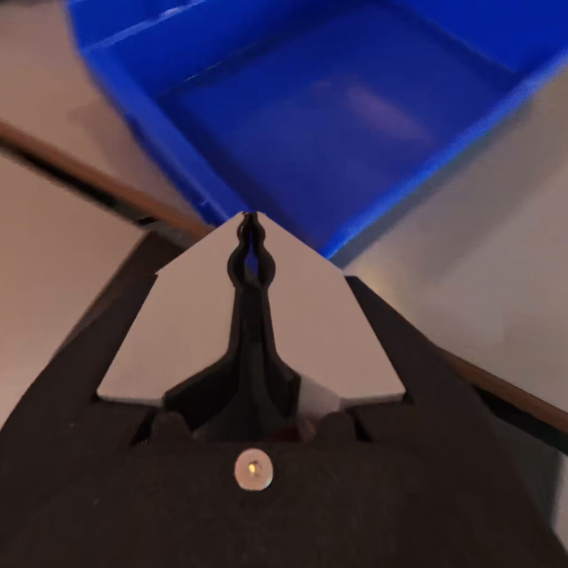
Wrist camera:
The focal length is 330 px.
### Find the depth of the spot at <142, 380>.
67 mm or so.

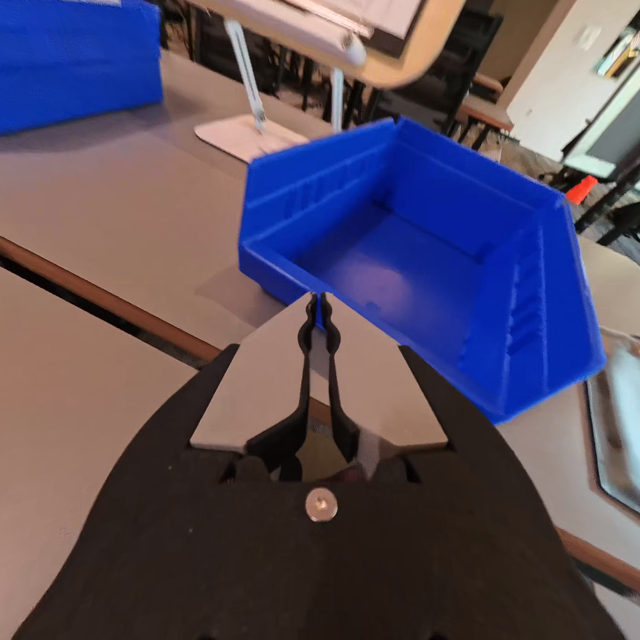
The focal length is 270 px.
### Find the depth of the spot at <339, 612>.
38 mm or so.

